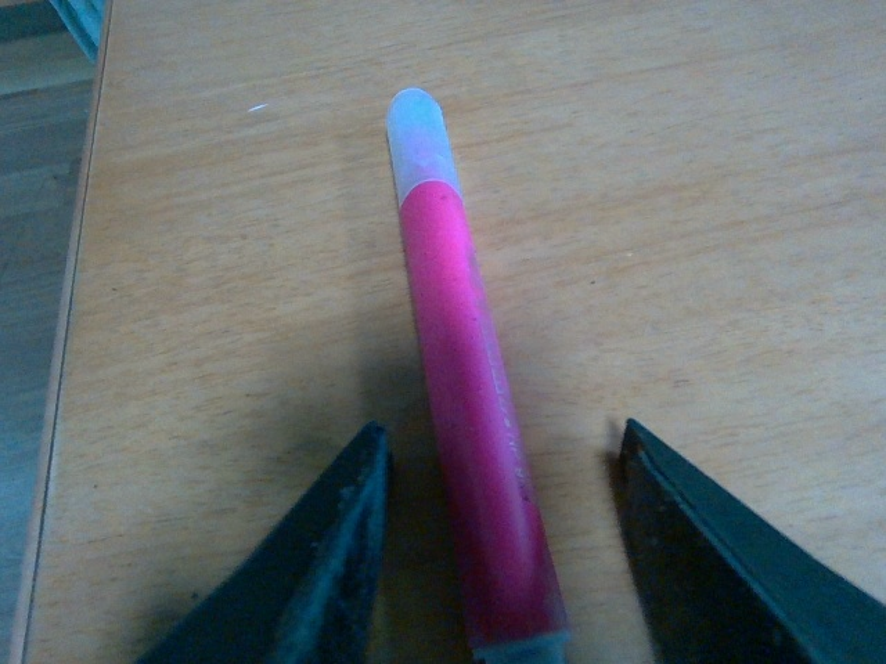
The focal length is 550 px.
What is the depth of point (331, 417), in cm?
11.5
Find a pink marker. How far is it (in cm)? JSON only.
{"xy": [469, 417], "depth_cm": 9.9}
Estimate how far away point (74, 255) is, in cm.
14.3
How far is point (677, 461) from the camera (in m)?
0.09
